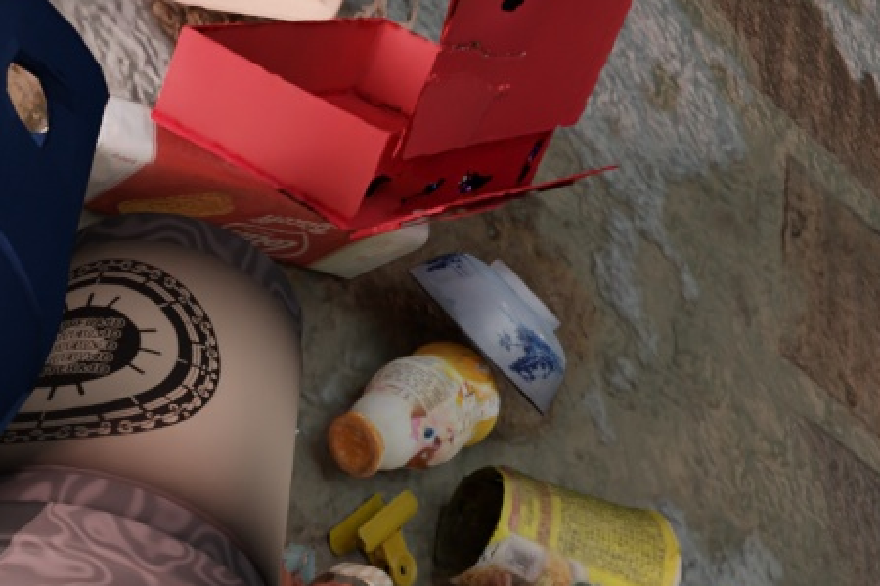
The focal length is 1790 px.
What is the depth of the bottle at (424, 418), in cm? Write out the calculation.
Edge pixels: (330, 457), (492, 377)
Actual size ≈ 10.0 cm
Apparent size = √((492 - 330)² + (457 - 377)²) = 181 px
Distance from the camera = focal length · actual size / apparent size = 1790 · 10.0 / 181 = 98.9 cm
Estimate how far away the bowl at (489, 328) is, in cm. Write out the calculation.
Edge pixels: (418, 265), (550, 408)
Actual size ≈ 11.3 cm
Apparent size = √((550 - 418)² + (408 - 265)²) = 195 px
Distance from the camera = focal length · actual size / apparent size = 1790 · 11.3 / 195 = 103.7 cm
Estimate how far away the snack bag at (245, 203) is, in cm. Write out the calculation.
Edge pixels: (96, 152), (427, 242)
Actual size ≈ 18.6 cm
Apparent size = √((427 - 96)² + (242 - 152)²) = 343 px
Distance from the camera = focal length · actual size / apparent size = 1790 · 18.6 / 343 = 97.1 cm
